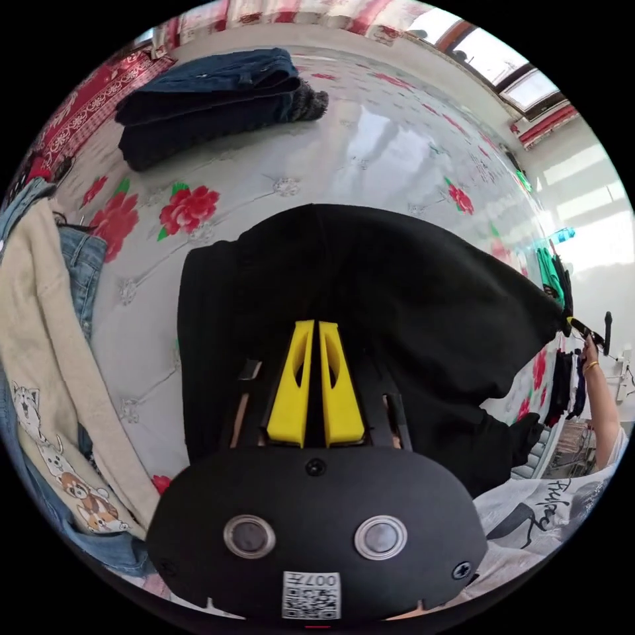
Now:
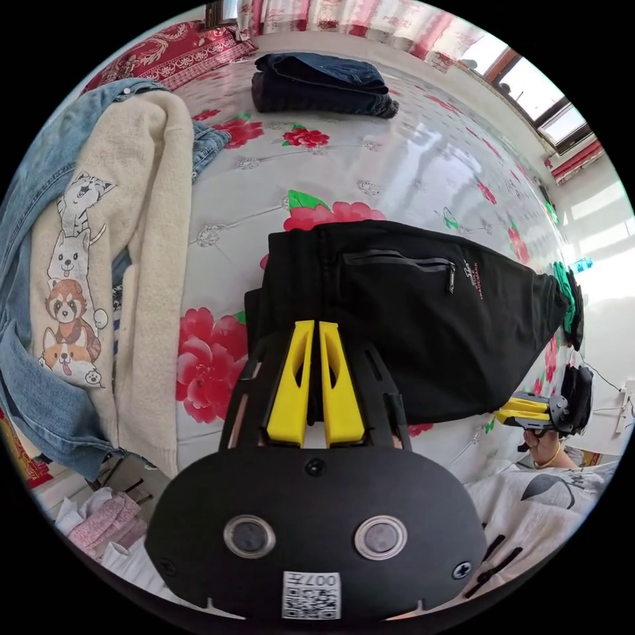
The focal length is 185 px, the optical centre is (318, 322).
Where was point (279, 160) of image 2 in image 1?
[156, 275]
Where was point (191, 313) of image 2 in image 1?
[157, 478]
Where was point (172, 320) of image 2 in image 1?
[148, 488]
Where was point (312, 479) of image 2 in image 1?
on the gripper
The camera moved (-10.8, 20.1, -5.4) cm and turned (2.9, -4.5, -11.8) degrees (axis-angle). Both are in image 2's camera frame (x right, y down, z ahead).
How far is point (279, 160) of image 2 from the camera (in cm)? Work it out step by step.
In image 1: (156, 275)
Lens distortion: too large to triangulate
Estimated depth ≈ 25.4 cm
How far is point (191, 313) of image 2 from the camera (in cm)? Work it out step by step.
In image 1: (157, 478)
Lens distortion: too large to triangulate
Estimated depth ≈ 21.2 cm
